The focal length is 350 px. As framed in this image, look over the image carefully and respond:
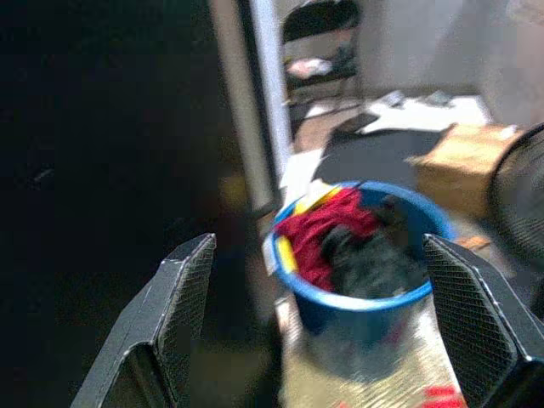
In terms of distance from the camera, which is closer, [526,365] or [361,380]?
[526,365]

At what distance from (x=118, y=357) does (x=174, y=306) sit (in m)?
0.02

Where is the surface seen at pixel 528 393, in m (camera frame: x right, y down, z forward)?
(0.052, 0.039, 0.072)

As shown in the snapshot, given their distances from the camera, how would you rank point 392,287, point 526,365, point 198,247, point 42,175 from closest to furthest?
point 526,365
point 198,247
point 42,175
point 392,287

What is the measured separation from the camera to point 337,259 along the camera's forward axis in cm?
56.9

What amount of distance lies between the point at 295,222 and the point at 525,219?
19.24 inches

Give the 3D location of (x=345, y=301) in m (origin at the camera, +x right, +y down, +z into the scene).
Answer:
(0.097, 0.133, 0.478)

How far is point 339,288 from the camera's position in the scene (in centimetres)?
59.2

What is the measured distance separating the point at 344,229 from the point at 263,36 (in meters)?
0.94

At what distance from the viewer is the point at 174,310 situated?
78mm

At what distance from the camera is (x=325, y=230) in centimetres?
59.6

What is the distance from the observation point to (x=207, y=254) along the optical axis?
10.6 cm

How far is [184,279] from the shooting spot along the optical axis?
0.282 feet

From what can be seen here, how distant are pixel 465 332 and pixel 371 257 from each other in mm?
584

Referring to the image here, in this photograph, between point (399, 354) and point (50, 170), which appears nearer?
point (50, 170)

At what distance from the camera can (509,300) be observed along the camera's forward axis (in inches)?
2.98

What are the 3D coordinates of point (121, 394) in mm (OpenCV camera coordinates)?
(-28, 35, 63)

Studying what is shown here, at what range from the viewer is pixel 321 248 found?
583 millimetres

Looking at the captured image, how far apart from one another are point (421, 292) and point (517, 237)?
1.269 feet

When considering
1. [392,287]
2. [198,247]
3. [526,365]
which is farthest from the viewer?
[392,287]

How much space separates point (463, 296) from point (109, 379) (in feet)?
0.27

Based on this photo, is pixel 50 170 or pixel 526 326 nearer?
pixel 526 326

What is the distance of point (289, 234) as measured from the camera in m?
0.60
